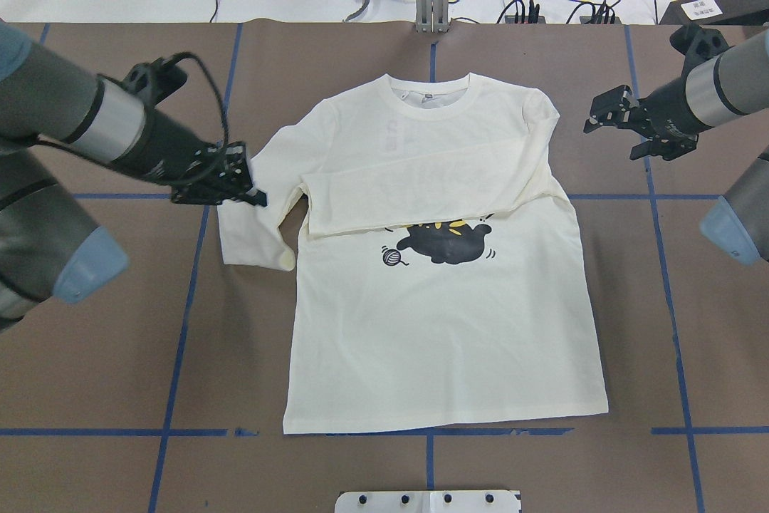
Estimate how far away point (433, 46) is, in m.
1.020
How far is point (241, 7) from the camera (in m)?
1.192
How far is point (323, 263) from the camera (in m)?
0.850
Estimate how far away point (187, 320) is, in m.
0.819
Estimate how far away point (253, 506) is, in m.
0.716
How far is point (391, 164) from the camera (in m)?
0.918
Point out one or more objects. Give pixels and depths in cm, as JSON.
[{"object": "black power adapter box", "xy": [713, 12], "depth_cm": 110.9}, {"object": "aluminium frame post", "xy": [431, 16], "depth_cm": 99.2}]
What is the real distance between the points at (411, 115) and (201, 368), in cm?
57.5
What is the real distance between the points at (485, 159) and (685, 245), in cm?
38.3
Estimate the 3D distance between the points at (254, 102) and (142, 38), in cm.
29.6
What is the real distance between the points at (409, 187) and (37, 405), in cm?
67.5
